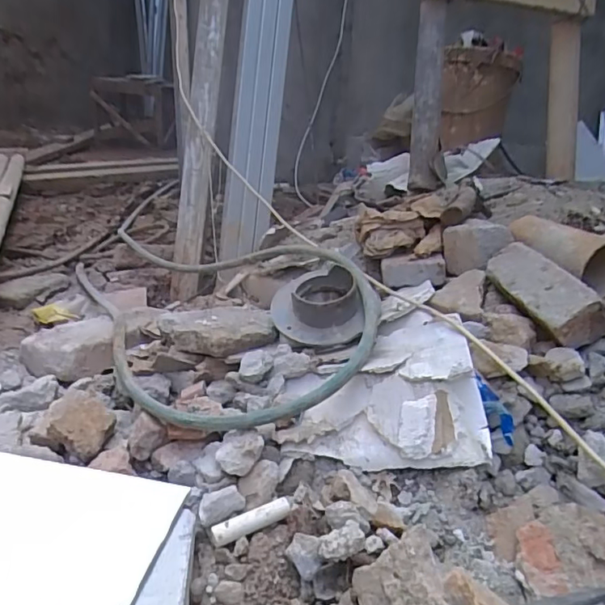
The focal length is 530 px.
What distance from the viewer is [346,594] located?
54.0 centimetres

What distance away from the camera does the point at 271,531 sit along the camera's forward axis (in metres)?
0.60

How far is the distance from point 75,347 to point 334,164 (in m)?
1.71

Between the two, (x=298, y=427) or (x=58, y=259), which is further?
(x=58, y=259)

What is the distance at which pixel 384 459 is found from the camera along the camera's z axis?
2.149 ft

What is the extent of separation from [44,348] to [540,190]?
1.06 meters

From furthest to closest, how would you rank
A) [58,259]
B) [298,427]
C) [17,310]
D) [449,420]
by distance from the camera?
[58,259], [17,310], [298,427], [449,420]

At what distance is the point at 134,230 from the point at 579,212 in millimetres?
1393

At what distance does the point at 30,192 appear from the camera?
233.9 centimetres

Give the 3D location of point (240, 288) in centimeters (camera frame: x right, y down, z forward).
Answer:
(-13.5, -3.1, 115.4)

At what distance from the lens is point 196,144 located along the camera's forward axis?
1323mm

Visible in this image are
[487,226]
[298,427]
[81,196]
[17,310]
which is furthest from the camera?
[81,196]

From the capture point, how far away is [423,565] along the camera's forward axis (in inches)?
19.19

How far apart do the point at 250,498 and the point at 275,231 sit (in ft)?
2.39

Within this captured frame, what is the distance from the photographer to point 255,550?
0.58m

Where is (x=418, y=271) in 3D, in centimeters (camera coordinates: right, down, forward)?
(20.2, -5.4, 92.2)

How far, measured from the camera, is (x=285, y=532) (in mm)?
603

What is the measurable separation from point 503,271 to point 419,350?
0.21 meters

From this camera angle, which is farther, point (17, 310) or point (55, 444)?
point (17, 310)

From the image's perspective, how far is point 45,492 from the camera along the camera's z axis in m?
0.61

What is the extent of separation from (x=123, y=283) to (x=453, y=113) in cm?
112.7

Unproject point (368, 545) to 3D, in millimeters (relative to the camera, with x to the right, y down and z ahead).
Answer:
(70, 260, 565)
